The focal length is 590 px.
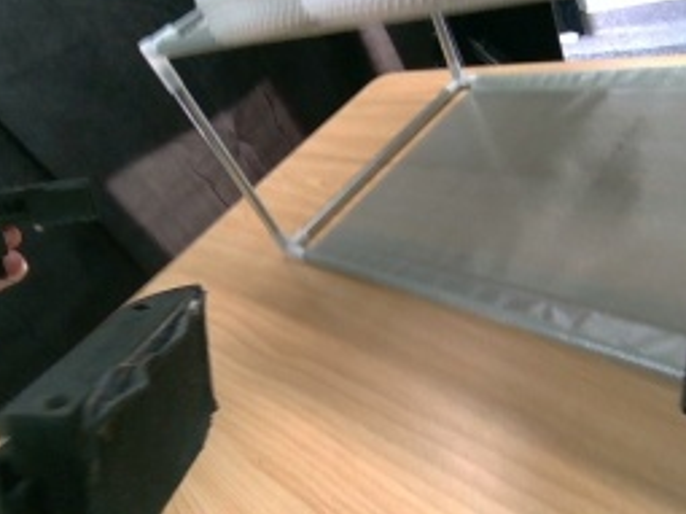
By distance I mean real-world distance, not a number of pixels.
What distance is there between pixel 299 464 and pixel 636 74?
15.61 inches

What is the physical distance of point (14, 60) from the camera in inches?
48.14

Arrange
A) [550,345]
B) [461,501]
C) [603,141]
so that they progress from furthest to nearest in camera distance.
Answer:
[603,141] → [550,345] → [461,501]

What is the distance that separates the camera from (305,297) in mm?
469

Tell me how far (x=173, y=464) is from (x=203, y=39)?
0.349 metres

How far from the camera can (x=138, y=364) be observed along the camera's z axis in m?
0.076

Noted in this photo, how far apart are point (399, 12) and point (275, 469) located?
26.1cm

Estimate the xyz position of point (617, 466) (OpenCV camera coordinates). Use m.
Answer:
(0.123, 0.094, 0.247)

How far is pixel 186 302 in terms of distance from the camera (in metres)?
0.092

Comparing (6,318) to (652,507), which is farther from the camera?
(6,318)

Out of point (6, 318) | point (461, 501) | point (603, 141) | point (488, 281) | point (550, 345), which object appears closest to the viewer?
point (461, 501)

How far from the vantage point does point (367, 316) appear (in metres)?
0.413

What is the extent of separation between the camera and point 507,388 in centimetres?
30.9

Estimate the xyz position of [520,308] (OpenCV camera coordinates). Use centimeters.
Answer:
(10.7, 3.1, 34.2)

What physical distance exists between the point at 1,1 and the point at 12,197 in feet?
3.505

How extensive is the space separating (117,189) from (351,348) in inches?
43.59

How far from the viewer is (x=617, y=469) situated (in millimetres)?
246

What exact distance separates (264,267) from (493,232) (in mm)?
218

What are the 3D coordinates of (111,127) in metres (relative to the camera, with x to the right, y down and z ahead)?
(-0.500, -0.280, 1.336)

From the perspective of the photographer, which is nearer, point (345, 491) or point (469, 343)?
point (345, 491)

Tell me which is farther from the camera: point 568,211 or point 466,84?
point 466,84

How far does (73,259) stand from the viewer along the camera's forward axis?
4.351 ft

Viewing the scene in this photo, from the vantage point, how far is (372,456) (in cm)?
32.2
